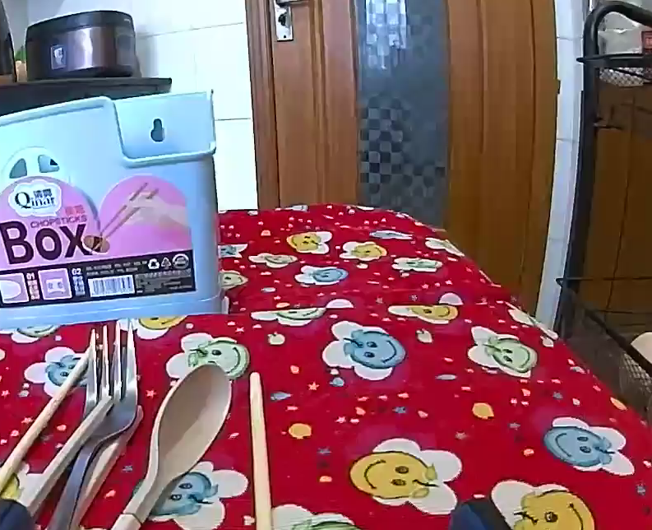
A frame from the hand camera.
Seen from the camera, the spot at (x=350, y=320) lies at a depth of 10 inches.
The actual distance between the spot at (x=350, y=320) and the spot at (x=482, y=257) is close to 51 inches.
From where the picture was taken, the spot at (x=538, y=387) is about 8 inches away.
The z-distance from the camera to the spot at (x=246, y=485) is 6 inches.
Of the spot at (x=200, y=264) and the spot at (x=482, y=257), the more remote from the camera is the spot at (x=482, y=257).
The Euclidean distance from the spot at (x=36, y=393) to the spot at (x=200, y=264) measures 4 inches.
